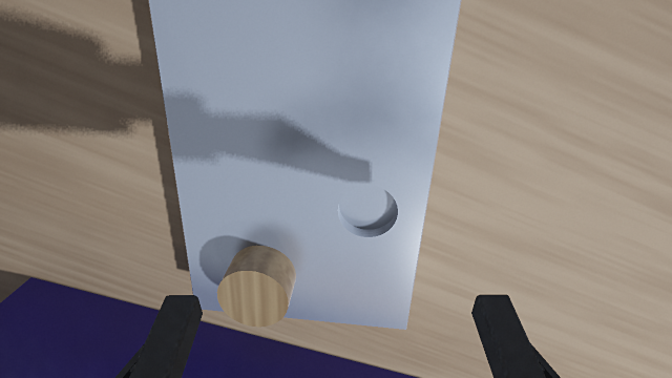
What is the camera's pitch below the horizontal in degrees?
Approx. 63°.
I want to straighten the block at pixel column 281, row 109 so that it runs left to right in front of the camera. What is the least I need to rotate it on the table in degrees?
Approx. 88°.
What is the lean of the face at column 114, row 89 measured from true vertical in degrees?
Approx. 90°.
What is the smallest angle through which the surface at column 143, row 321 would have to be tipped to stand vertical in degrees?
Approx. 0°.
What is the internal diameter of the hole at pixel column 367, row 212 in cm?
Approx. 2.6 cm.
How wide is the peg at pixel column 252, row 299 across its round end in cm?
Approx. 3.2 cm.
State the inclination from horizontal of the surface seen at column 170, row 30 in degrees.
Approx. 0°.
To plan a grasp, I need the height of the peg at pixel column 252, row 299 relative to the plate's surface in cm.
Approx. 1.9 cm.
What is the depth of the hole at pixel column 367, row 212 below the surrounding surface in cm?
Approx. 0.6 cm.
